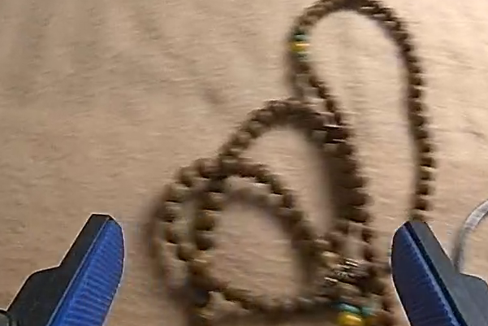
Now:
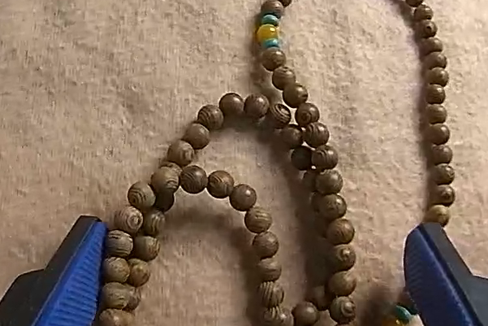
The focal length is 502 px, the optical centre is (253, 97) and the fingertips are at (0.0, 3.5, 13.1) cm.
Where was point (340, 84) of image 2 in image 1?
[351, 85]
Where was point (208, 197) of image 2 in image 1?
[261, 166]
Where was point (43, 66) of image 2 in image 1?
[142, 68]
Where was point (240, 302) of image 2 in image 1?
[294, 232]
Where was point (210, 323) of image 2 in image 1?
[275, 248]
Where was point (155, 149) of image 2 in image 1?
[231, 127]
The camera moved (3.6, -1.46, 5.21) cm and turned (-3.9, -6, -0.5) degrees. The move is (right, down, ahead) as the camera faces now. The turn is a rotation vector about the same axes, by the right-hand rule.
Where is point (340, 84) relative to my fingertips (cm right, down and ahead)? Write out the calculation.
In image 1: (351, 85)
Lens distortion: small
Corrected for the turn = (351, 85) rotated by (3.9, 6, 0.5) degrees = (408, 51)
Parallax in x = 408 - 340 = 68 px
Pixels from centre = 408 - 253 = 155 px
Depth = (focal length * move right - pixels from centre * move ahead) / parallax = (502 * 3.6 - 155 * 5.21) / 68 = (1807.2 - 807.55) / 68 = 999.65 / 68 = 14.7 cm
Right of the camera = (x - centre x) * depth / focal length = (340 - 253) * 14.7 / 502 = 2.5 cm
Down from the camera = (y - centre y) * depth / focal length = (84 - 97) * 14.7 / 502 = -0.4 cm
Offset = (right, down, depth) - fingertips = (2.5, -0.4, 14.7) - (0.0, 3.5, 13.1) = (2.5, -3.9, 1.6) cm
Between the fingers? no
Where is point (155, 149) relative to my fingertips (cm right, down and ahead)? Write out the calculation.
In image 1: (231, 127)
Lens distortion: small
Corrected for the turn = (231, 127) rotated by (3.9, 6, 0.5) degrees = (284, 93)
Parallax in x = 284 - 155 = 129 px
Pixels from centre = 284 - 253 = 31 px
Depth = (focal length * move right - pixels from centre * move ahead) / parallax = (502 * 3.6 - 31 * 5.21) / 129 = (1807.2 - 161.51) / 129 = 1645.69 / 129 = 12.8 cm
Right of the camera = (x - centre x) * depth / focal length = (155 - 253) * 12.8 / 502 = -2.5 cm
Down from the camera = (y - centre y) * depth / focal length = (149 - 97) * 12.8 / 502 = 1.3 cm
Offset = (right, down, depth) - fingertips = (-2.5, 1.3, 12.8) - (0.0, 3.5, 13.1) = (-2.5, -2.2, -0.3) cm
Between the fingers? no
